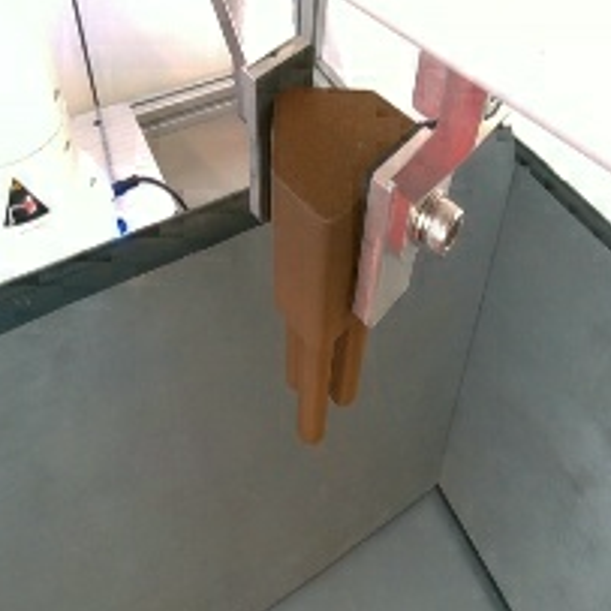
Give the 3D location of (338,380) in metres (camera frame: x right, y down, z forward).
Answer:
(0.013, 0.022, 0.183)

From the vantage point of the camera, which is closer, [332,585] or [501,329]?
[332,585]

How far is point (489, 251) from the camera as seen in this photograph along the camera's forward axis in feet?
1.36

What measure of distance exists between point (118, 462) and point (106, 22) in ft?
2.00

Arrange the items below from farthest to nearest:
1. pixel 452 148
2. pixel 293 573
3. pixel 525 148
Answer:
1. pixel 525 148
2. pixel 293 573
3. pixel 452 148

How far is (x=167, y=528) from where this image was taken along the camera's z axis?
1.032 ft

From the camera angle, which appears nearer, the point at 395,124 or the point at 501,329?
the point at 395,124

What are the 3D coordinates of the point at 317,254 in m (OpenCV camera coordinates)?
(0.003, -0.009, 0.116)

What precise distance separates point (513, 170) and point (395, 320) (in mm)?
148

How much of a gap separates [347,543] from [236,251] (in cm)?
19.8

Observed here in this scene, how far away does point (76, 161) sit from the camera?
1.446 ft

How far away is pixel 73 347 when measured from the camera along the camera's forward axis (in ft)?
0.94

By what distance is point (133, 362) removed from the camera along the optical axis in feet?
0.99

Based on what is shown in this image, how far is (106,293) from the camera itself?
0.958ft

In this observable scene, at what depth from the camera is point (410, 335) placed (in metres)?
0.39

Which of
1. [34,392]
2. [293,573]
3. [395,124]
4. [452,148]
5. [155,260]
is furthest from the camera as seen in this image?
[293,573]

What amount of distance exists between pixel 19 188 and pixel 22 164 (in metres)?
0.02

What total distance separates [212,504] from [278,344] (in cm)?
9.7

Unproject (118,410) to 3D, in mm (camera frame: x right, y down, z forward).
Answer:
(-120, 51, 298)

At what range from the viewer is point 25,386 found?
0.28 metres

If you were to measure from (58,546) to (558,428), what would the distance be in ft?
1.19

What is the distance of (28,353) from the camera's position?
0.28 metres

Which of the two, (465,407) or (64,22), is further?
(64,22)
